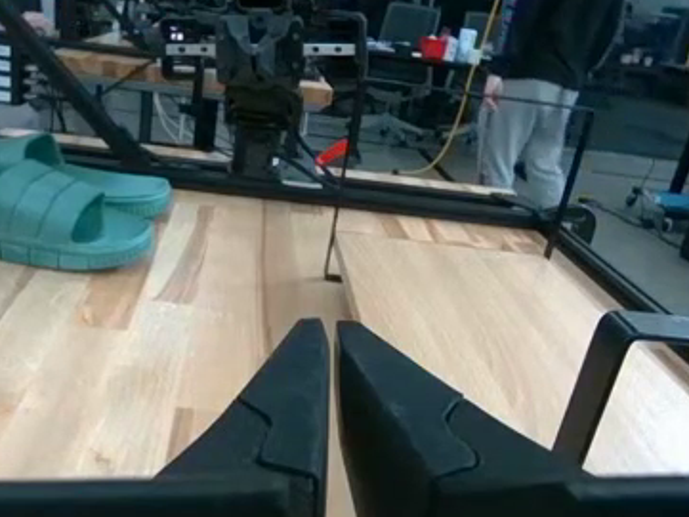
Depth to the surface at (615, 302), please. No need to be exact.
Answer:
61 centimetres
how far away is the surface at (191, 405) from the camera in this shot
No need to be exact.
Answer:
37 centimetres
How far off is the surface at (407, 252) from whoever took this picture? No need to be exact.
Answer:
52 centimetres
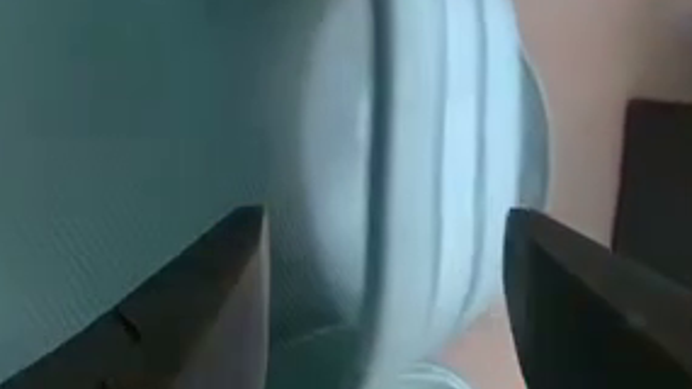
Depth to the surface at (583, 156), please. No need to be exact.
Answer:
223 centimetres
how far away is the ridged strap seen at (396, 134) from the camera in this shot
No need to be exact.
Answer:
14 centimetres
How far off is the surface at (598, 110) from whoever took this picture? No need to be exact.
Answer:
225 centimetres
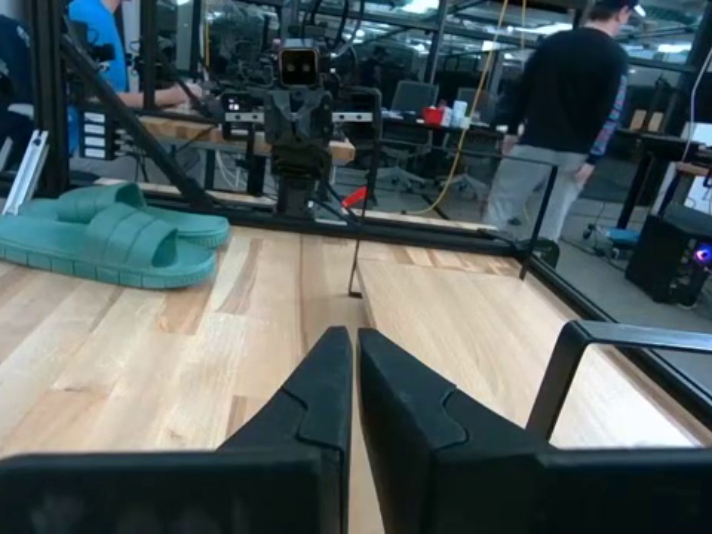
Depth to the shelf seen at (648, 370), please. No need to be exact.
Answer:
49 centimetres
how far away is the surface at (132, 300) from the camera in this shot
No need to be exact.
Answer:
47 centimetres
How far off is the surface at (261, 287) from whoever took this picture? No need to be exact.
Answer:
55 centimetres
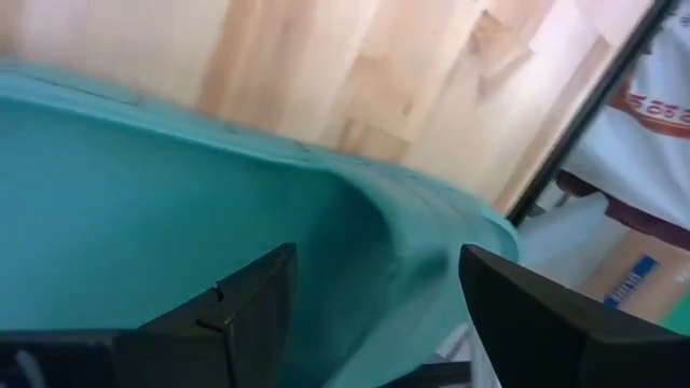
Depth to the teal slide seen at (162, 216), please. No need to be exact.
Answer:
13 centimetres
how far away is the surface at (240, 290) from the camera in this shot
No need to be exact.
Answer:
7 centimetres
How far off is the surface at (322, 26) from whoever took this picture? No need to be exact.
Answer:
14 centimetres
